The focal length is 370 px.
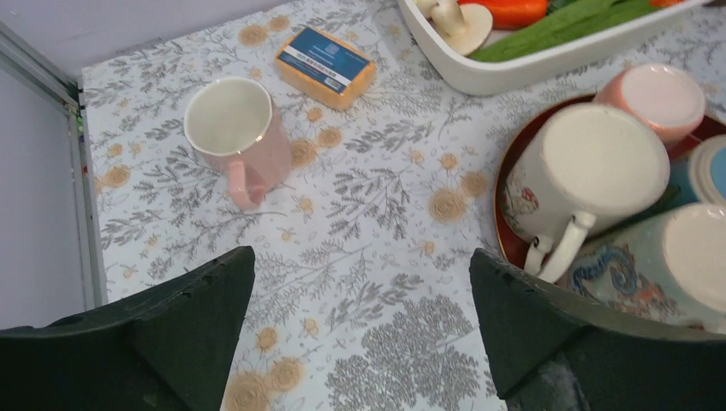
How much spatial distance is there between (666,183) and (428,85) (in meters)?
0.27

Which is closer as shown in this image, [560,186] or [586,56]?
[560,186]

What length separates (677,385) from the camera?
0.05 meters

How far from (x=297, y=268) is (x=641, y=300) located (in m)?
0.30

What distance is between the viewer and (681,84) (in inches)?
13.32

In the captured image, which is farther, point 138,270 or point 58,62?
point 58,62

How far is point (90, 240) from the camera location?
0.44m

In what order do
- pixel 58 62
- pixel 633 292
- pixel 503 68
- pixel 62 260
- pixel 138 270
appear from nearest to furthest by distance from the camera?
pixel 633 292, pixel 503 68, pixel 138 270, pixel 62 260, pixel 58 62

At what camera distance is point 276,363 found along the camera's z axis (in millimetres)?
358

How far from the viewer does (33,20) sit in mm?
435

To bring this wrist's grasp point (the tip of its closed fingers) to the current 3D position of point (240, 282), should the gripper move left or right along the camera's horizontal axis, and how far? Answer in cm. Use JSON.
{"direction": "left", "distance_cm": 4.3}

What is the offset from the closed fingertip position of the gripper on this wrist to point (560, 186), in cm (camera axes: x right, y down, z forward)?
(15.6, -3.7, 13.9)

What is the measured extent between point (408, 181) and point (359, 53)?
171mm

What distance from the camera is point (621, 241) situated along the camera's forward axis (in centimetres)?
28.4

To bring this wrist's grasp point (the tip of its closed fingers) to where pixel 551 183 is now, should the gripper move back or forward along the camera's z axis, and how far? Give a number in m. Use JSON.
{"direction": "forward", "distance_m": 0.144}

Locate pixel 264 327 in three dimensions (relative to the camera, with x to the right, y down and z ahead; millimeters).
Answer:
(-101, 119, 370)

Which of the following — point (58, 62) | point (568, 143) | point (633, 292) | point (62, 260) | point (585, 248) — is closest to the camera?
point (633, 292)

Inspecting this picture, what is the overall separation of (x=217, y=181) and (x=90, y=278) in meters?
0.18

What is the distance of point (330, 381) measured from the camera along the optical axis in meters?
0.35

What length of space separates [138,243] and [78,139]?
199 mm

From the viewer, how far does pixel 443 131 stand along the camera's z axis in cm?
43.9

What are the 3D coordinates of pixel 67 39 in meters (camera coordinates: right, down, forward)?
(-0.383, -0.218, 0.468)

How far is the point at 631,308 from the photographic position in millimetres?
278

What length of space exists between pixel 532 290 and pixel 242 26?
1.795 feet

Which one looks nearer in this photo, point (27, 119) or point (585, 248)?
point (585, 248)

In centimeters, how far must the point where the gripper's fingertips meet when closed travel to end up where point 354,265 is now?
24.2

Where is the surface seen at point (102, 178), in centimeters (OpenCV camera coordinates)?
(-31.7, -3.7, 43.9)
